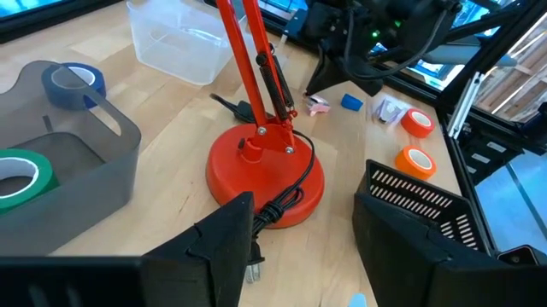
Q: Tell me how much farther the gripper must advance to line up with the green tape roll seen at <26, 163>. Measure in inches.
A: 4.9 in
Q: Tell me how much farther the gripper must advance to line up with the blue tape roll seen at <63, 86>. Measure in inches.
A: 6.5 in
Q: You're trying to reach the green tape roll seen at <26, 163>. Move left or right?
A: left
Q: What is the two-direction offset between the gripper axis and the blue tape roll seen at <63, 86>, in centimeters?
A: left by 20.9 cm, up by 2.9 cm
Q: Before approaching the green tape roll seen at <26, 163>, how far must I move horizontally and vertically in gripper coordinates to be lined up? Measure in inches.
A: left by 8.9 in, down by 1.2 in
